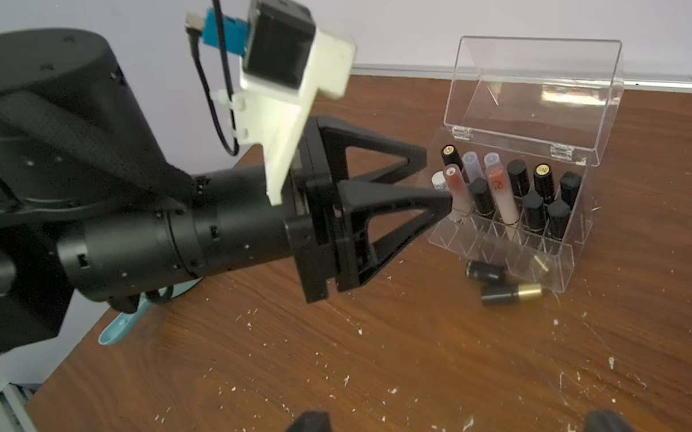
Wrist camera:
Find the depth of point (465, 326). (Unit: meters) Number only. 0.395
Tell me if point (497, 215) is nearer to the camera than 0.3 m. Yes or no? No
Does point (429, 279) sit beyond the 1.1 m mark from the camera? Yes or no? No
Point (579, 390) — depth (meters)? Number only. 0.304
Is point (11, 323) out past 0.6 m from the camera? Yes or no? No
